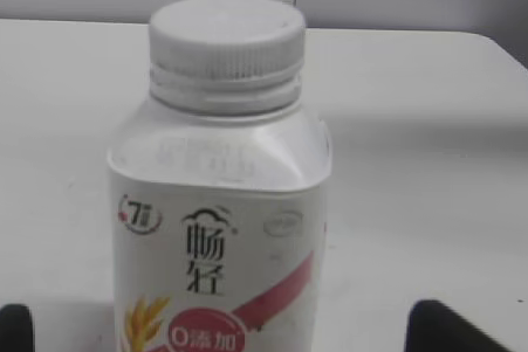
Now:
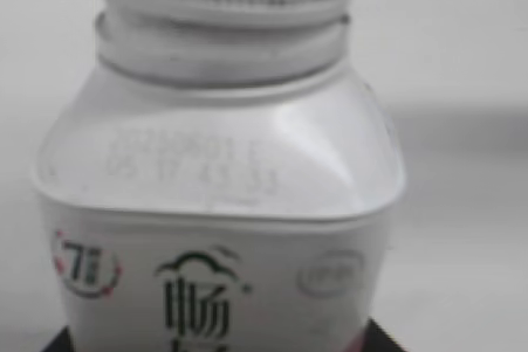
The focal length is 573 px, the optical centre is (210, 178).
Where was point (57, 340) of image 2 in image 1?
on the gripper
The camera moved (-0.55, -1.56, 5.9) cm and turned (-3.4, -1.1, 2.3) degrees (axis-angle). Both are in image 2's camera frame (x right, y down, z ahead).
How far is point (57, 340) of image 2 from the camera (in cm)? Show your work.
Match in image 1: it moves with the camera, so can't triangulate
Estimated depth ≈ 9.9 cm
